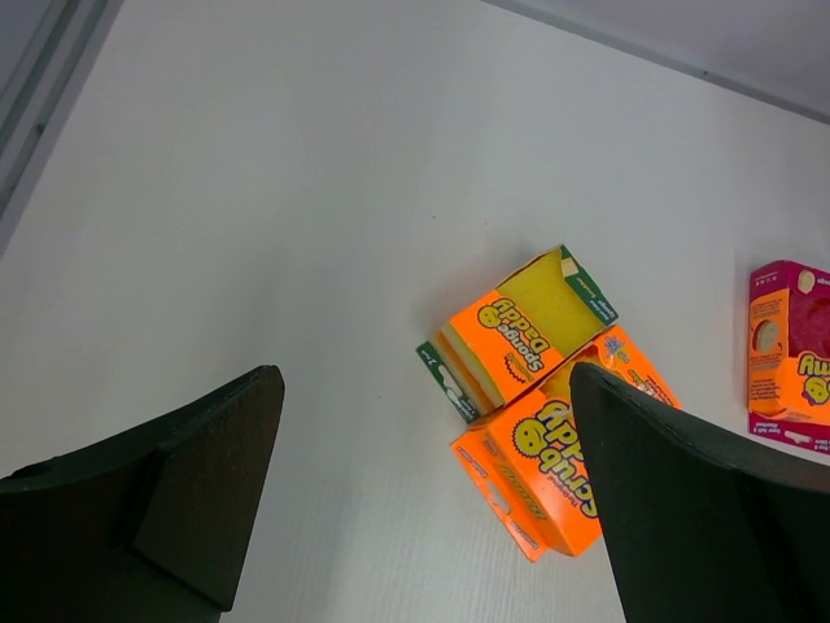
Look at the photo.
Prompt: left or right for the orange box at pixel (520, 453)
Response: right

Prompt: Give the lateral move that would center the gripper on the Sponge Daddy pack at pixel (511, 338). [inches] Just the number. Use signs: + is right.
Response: 2.4

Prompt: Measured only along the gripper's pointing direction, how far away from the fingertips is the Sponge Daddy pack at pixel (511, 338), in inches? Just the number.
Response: 5.1

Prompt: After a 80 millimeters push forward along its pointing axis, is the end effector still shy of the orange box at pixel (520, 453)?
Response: No.

